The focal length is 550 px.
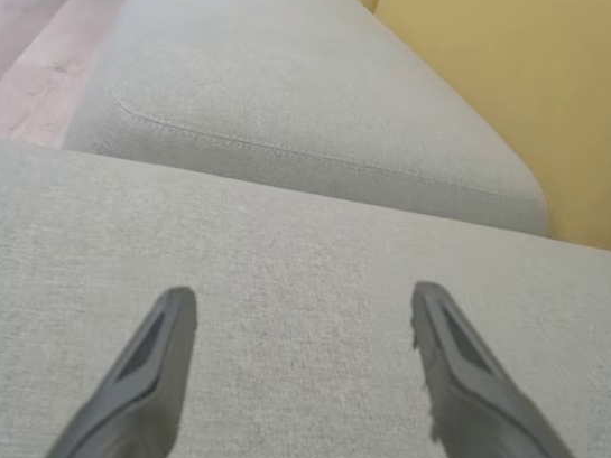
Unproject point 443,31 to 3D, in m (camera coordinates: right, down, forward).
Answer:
(0.277, -0.397, 1.123)

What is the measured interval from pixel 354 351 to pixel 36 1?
1934 millimetres

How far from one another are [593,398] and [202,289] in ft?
0.67

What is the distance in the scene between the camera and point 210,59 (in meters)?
0.63

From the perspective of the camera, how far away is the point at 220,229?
12.48 inches

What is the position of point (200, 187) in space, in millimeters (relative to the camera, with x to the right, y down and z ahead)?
(-71, -28, 370)

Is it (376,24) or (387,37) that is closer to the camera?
(387,37)

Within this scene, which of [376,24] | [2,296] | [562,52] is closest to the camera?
[2,296]

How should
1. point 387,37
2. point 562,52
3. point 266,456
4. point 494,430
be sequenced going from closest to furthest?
point 494,430, point 266,456, point 562,52, point 387,37

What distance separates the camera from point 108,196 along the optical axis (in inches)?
12.56

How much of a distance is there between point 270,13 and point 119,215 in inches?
26.32

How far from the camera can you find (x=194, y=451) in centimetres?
18.8

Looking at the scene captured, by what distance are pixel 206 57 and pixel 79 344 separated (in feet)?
1.58

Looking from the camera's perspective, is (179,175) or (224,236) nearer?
(224,236)

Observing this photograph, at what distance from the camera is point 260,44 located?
721 millimetres

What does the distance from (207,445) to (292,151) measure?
1.307 ft

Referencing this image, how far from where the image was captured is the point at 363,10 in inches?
49.90

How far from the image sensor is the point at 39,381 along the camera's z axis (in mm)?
195

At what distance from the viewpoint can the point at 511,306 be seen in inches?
12.96

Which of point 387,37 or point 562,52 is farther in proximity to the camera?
point 387,37

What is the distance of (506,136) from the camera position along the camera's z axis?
85.6cm

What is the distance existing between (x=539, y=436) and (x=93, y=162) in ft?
1.13

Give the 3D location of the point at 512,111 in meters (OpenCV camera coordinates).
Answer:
(0.319, -0.181, 0.853)
